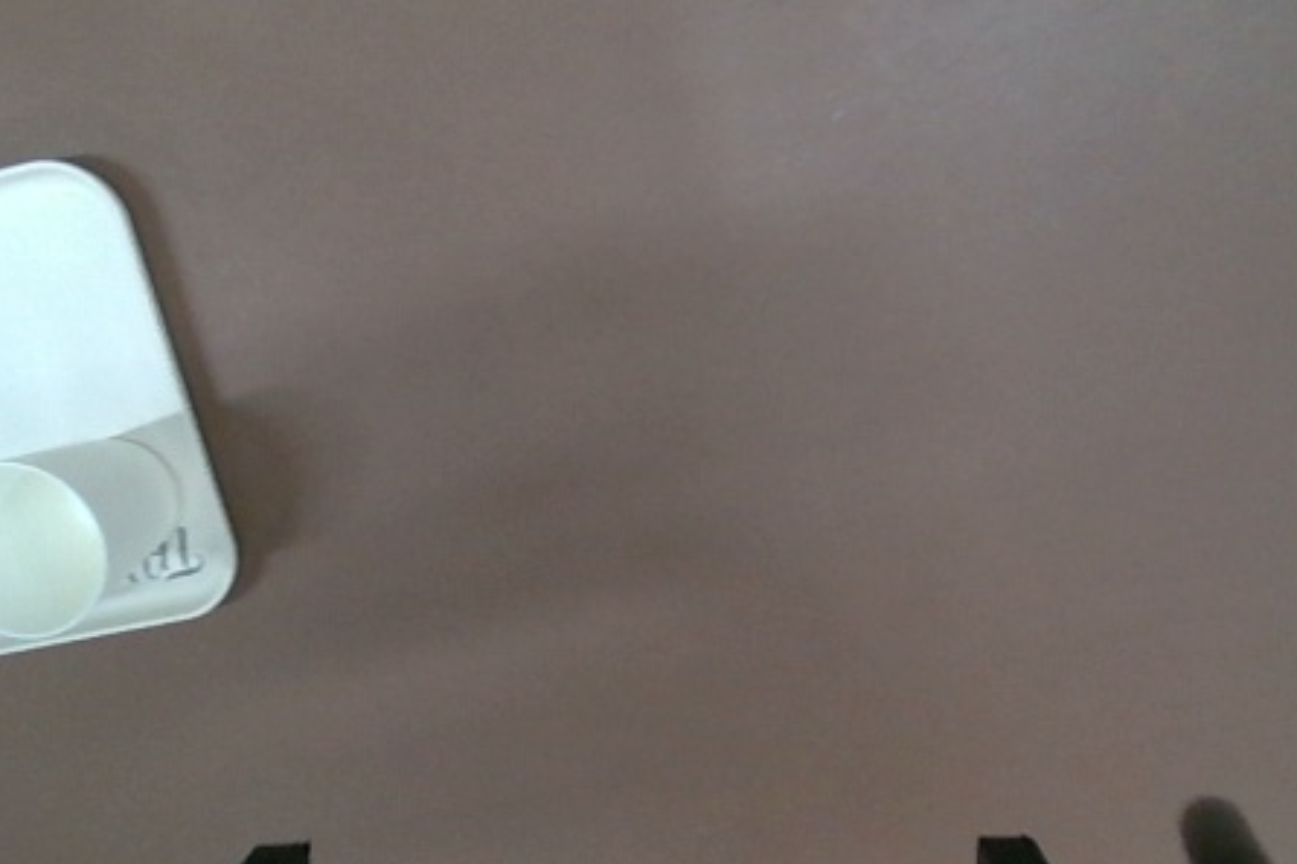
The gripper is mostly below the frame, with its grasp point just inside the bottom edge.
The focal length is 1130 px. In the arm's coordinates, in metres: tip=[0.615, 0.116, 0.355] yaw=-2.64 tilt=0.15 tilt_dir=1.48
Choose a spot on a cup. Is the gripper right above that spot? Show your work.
Cup: at (30, 536)
Spot straight below the gripper: (753, 387)
Offset right in the picture: about -0.302 m
Offset up in the picture: about -0.049 m
Picture right, in the arm's axes = (cos(yaw), sin(yaw)) = (cos(-2.64), sin(-2.64)) = (-0.877, -0.481)
Picture up, in the arm's axes = (-sin(yaw), cos(yaw)) = (0.481, -0.877)
Move = offset right * picture right + offset up * picture up = -0.302 * (-0.877, -0.481) + (-0.049) * (0.481, -0.877) = (0.241, 0.188) m
Target = tip + move = (0.615, 0.116) + (0.241, 0.188) = (0.856, 0.304) m
Distance to move = sqrt(0.241^2 + 0.188^2) = 0.306 m
Lined up (within 0.02 m)? 0.306 >= 0.02, so no
